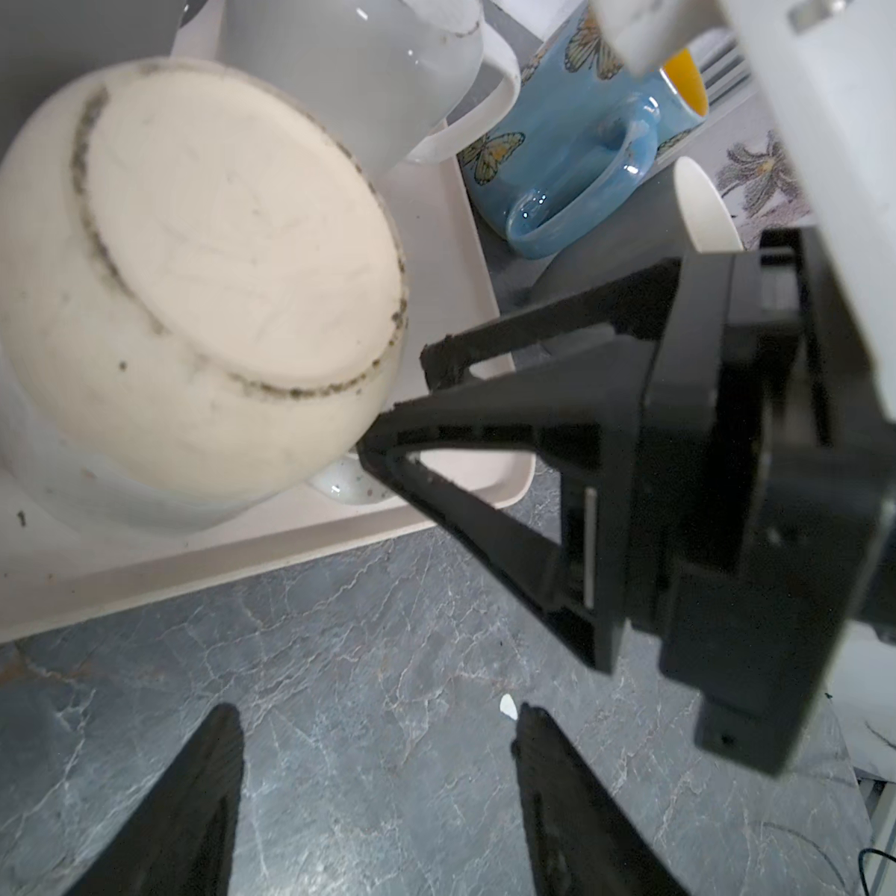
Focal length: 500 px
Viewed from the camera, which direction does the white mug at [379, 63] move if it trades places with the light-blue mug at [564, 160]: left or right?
right
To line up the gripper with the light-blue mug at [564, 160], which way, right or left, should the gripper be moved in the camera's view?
right
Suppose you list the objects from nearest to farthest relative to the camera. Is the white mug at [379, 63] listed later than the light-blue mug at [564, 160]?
no
